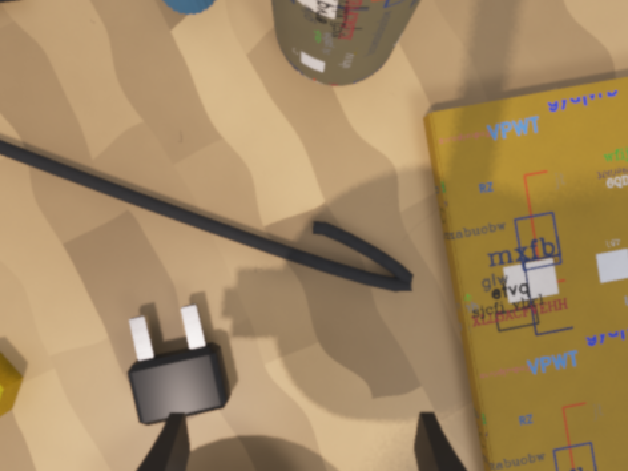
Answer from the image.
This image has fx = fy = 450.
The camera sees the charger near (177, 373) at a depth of 184 millimetres.
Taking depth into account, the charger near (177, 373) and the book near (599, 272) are 183 millimetres apart.
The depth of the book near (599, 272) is 191 millimetres.
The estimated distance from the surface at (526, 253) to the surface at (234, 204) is 127 millimetres.
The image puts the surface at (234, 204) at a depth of 195 millimetres.
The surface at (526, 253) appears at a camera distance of 190 millimetres.
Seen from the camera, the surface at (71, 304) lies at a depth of 195 millimetres.
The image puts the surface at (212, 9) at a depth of 192 millimetres.
